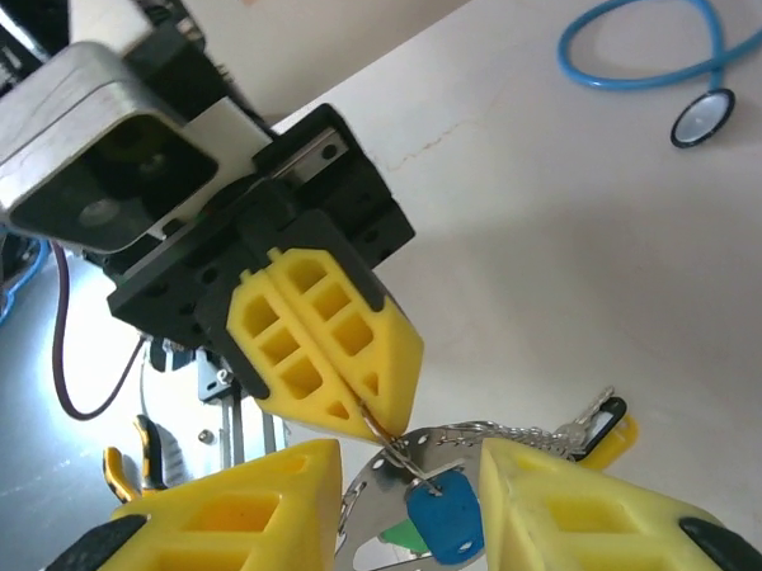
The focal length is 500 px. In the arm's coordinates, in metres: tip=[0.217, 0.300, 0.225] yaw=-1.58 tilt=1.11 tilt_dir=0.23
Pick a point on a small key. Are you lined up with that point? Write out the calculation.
Small key: at (577, 430)
Going straight down, the gripper lands at: (587, 562)
Error right in the picture ≈ 0.007 m
Error up in the picture ≈ 0.066 m
Picture right, in the arm's axes = (cos(yaw), sin(yaw)) = (cos(-1.58), sin(-1.58)) = (-0.009, -1.000)
Picture up, in the arm's axes = (-sin(yaw), cos(yaw)) = (1.000, -0.009)
Move = error right · picture right + error up · picture up = 0.007 · (-0.009, -1.000) + 0.066 · (1.000, -0.009) = (0.066, -0.008) m
New position = tip + move = (0.217, 0.300) + (0.066, -0.008) = (0.283, 0.292) m
Length of the move = √(0.066² + (-0.008)²) = 0.066 m
Lined up (within 0.02 m)? 0.066 ≥ 0.02, so no
